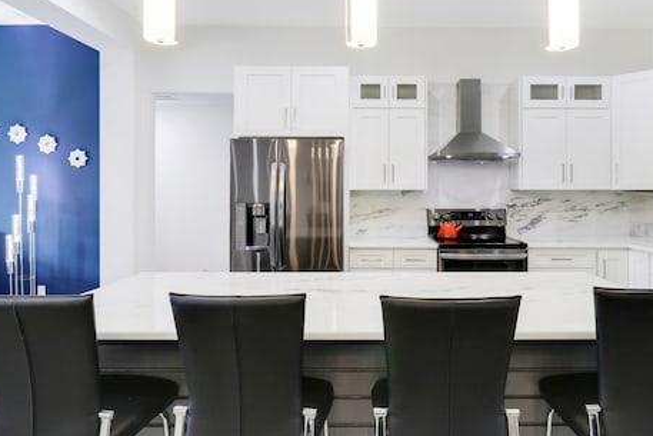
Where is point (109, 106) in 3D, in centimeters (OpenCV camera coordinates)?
(-190, -99, 461)

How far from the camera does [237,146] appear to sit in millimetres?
4104

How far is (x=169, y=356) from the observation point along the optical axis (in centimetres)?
196

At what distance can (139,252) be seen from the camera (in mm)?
4783

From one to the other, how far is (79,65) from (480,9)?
150 inches

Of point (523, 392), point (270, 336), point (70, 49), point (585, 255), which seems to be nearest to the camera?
point (270, 336)

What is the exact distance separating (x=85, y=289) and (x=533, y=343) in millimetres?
4576

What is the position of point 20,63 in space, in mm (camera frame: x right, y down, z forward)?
(-2945, -1503, 5115)

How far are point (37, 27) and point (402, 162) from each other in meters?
3.78

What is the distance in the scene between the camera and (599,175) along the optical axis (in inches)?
168

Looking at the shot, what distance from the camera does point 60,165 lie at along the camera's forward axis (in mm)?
5128

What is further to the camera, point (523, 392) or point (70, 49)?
point (70, 49)

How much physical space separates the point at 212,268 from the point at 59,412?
5.22m

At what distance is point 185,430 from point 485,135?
3627 mm

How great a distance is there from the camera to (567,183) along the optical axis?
4324mm

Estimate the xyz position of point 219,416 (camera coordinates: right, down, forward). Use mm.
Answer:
(-306, 574, 1526)

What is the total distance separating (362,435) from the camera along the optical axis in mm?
1908

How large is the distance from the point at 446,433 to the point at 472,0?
3.51 meters

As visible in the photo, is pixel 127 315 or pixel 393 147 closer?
pixel 127 315

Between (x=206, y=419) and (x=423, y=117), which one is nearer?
(x=206, y=419)

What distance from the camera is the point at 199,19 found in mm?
4567

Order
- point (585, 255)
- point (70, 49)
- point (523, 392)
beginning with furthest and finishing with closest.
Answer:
1. point (70, 49)
2. point (585, 255)
3. point (523, 392)

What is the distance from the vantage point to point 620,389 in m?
1.44
